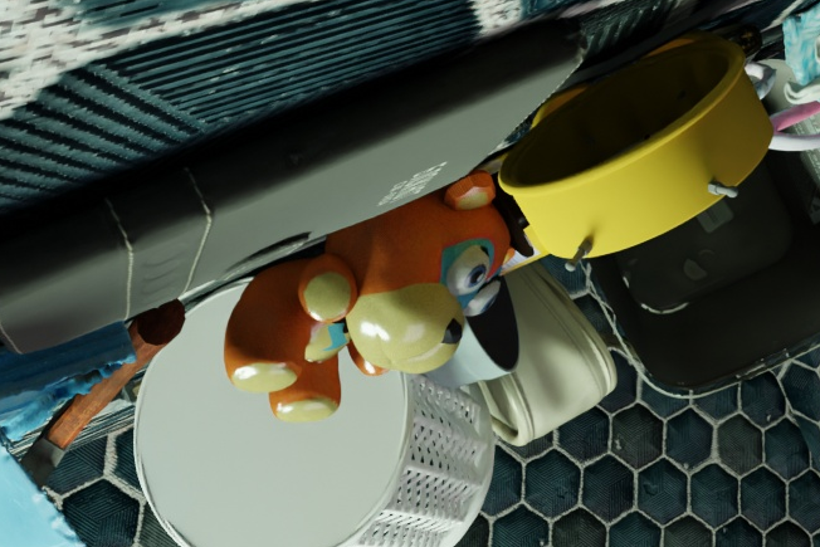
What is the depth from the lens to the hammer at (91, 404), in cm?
74.2
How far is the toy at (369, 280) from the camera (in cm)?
58.1
